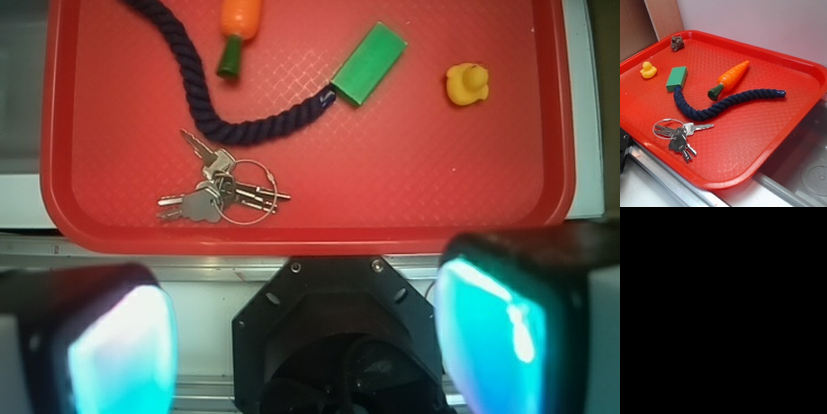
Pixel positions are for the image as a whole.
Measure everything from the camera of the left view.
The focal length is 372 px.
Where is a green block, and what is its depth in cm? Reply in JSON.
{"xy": [369, 64], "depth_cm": 27.8}
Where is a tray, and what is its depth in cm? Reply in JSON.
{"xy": [303, 234], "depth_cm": 27.3}
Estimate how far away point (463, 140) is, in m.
0.289
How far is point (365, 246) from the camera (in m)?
0.264
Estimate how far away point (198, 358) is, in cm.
27.6
